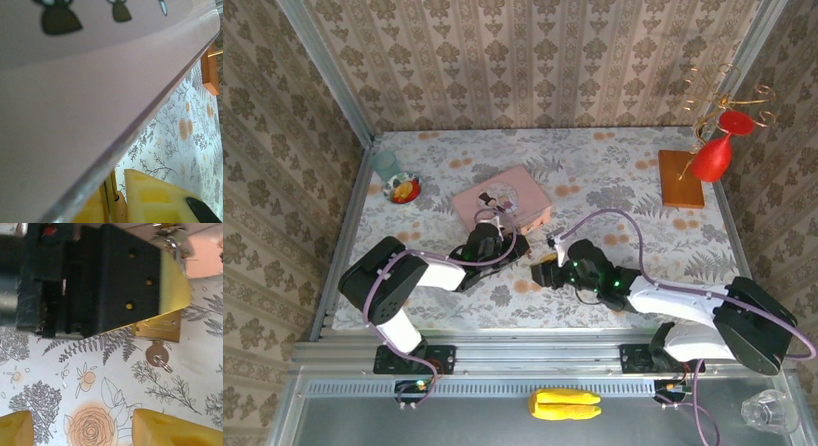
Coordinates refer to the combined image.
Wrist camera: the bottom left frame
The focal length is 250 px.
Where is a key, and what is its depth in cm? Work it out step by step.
Location: (158, 355)
Edges: (145, 358), (168, 355)
Size in pixels = √((168 - 145)² + (358 - 355)²) = 23 px
Actual size ≈ 1.8 cm
Depth = focal length × actual size / size in pixels = 250 × 1.8 / 23 = 19.6 cm
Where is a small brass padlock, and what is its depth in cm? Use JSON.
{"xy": [158, 329], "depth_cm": 15.3}
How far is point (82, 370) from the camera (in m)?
0.223
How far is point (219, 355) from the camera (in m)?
0.179
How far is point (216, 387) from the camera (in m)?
0.170
